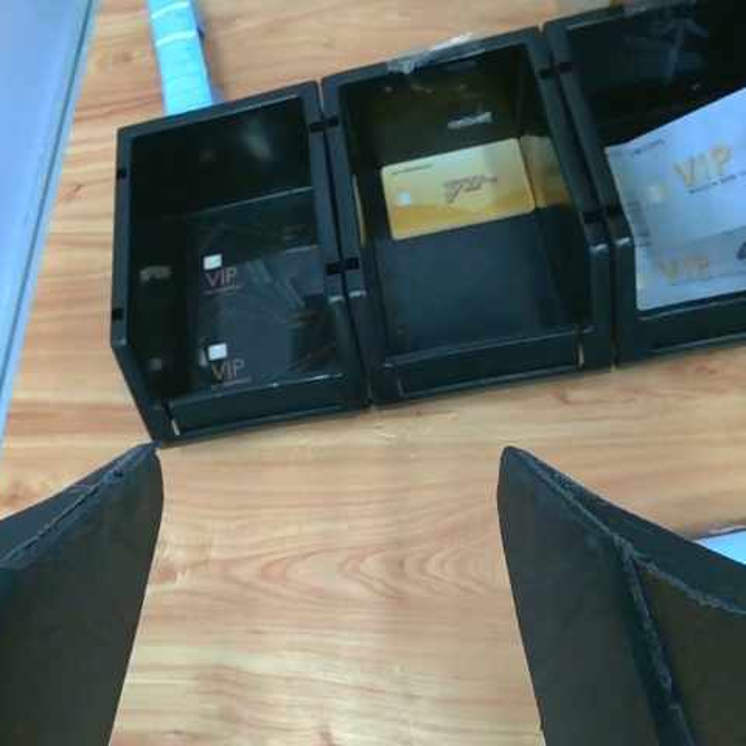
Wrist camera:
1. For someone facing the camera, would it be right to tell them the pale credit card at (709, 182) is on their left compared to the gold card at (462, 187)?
yes
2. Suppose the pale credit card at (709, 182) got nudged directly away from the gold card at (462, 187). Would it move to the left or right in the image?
right
